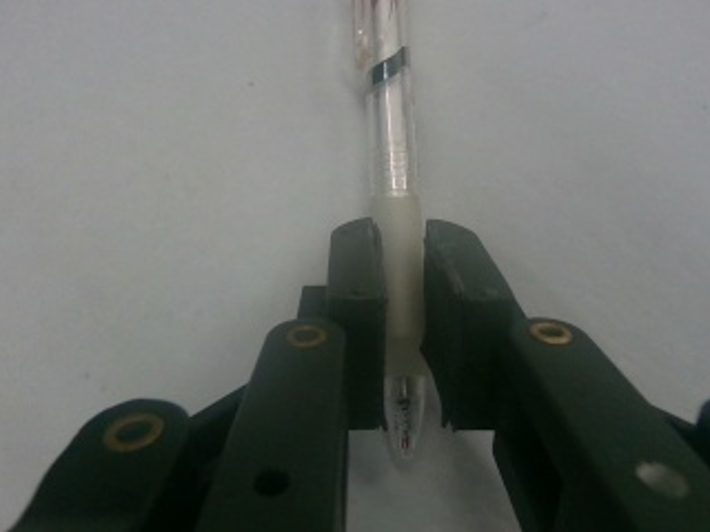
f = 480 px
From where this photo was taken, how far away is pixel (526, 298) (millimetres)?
113 mm

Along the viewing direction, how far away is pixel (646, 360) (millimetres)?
109 mm

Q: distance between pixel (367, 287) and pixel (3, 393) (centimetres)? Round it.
8 cm

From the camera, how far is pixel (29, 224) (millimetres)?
116 mm

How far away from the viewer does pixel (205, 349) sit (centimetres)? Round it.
11 cm

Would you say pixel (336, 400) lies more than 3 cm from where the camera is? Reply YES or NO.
YES

